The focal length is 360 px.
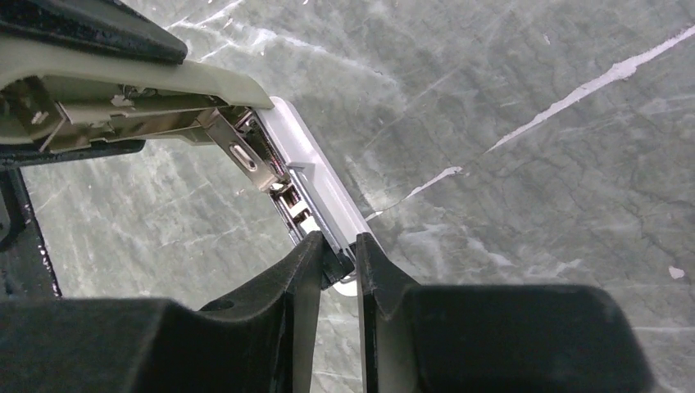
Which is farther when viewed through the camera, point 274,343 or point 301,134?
point 301,134

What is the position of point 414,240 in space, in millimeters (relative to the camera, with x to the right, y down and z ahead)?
(27, 20, 159)

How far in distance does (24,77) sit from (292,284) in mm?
79

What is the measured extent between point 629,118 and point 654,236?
42 millimetres

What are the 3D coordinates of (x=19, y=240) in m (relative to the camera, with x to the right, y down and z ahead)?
(-0.290, 0.039, 0.305)

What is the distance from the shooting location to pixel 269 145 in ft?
0.508

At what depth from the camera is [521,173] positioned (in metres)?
0.140

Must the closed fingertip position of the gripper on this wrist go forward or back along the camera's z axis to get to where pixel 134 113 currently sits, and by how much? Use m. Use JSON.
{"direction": "back", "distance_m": 0.044}

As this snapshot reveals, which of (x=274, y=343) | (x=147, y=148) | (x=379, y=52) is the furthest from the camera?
(x=147, y=148)

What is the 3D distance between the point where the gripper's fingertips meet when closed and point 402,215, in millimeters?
31

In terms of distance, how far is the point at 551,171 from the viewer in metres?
0.135

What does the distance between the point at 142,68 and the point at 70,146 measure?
0.098 ft

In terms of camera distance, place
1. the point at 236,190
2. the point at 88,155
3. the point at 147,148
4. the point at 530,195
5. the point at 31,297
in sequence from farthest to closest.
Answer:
the point at 31,297
the point at 147,148
the point at 236,190
the point at 530,195
the point at 88,155

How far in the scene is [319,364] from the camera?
183 mm

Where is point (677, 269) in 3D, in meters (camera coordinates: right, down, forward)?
(0.111, 0.026, 0.120)

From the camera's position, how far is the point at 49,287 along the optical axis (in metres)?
0.289

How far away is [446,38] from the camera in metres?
0.150

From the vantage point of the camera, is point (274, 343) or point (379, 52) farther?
point (379, 52)

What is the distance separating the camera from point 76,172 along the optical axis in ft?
0.882

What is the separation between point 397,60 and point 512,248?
0.095m

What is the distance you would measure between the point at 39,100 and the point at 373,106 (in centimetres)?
11.8

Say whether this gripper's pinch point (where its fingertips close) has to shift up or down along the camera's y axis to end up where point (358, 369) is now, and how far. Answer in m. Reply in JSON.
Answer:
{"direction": "down", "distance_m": 0.067}

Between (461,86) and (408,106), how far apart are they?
24 millimetres

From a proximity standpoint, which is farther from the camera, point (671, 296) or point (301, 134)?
point (301, 134)

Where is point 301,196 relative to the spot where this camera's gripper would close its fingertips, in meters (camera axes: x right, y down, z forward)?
(-0.017, -0.018, 0.004)

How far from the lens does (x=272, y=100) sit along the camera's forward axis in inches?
6.58

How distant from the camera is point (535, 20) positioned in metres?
0.136
